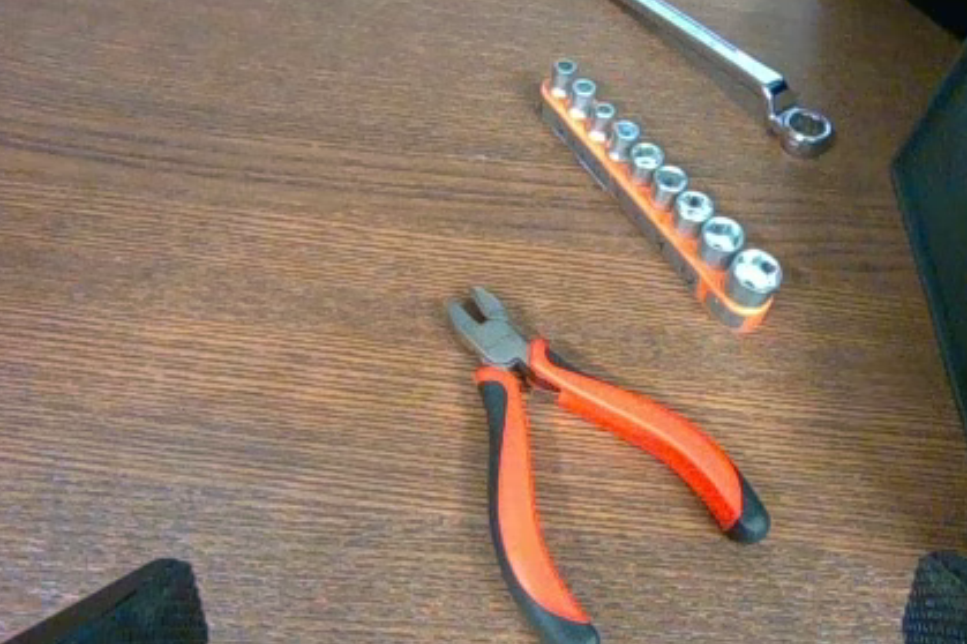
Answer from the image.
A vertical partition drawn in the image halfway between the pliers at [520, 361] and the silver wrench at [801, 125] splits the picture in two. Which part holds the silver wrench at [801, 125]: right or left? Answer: right
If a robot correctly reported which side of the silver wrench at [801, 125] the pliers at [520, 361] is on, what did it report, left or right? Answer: left
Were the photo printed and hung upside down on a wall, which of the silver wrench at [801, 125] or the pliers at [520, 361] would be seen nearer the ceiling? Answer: the pliers
